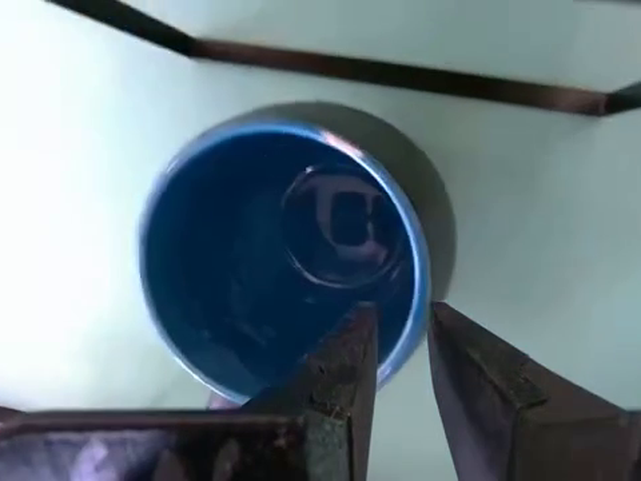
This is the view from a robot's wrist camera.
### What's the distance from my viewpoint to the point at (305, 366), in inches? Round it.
3 in.

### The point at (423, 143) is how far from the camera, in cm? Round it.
20 cm.

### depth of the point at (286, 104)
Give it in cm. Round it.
22 cm.

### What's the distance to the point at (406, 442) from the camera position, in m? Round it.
0.23 m.

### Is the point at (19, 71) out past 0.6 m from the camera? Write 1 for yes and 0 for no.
0

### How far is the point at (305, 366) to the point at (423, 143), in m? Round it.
0.16 m.

